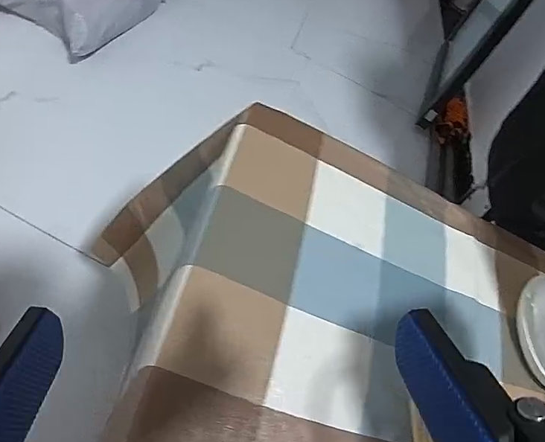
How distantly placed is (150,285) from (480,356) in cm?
31.9

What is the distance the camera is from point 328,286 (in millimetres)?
292

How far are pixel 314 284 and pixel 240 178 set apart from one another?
8.7cm

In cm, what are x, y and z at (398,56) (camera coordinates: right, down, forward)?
(42.4, -53.1, 140.4)

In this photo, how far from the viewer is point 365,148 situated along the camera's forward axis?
1075 millimetres

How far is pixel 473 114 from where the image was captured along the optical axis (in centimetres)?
120.9

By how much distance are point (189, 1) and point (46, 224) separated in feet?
2.529

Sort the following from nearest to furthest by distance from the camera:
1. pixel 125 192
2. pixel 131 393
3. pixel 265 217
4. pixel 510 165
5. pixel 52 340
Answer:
pixel 52 340
pixel 131 393
pixel 265 217
pixel 510 165
pixel 125 192

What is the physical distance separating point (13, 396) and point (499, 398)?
97mm

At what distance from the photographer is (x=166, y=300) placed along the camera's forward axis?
24.8cm

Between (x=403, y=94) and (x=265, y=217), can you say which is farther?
(x=403, y=94)

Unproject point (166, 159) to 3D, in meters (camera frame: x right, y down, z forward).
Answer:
(-0.196, -0.113, 0.829)

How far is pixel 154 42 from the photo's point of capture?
0.987 meters

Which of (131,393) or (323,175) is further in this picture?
(323,175)

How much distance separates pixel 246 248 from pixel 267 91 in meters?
0.830

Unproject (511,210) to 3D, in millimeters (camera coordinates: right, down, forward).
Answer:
(367, -12, 634)

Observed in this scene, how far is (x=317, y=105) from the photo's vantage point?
42.92 inches

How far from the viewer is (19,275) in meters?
0.609

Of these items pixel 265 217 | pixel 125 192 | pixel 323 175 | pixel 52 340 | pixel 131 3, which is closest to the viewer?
pixel 52 340

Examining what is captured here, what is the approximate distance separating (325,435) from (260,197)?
0.518 ft

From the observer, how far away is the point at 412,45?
58.78 inches

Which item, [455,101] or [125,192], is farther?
[455,101]

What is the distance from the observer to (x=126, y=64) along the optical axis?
91.5 centimetres
